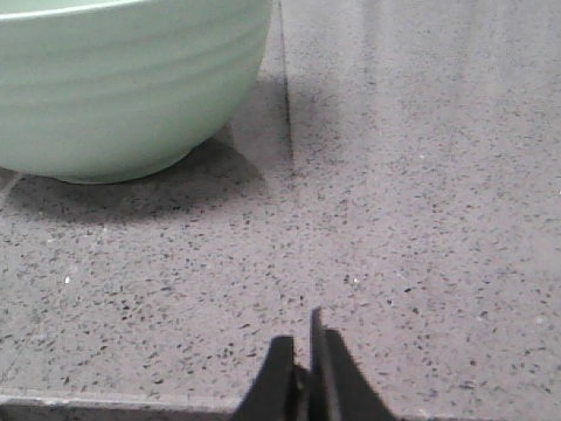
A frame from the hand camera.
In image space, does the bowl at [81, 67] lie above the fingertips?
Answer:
yes
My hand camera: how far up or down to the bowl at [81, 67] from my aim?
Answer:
up 49 millimetres
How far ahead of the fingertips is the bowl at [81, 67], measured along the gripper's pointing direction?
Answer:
about 121 millimetres
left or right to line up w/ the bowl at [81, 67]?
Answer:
left
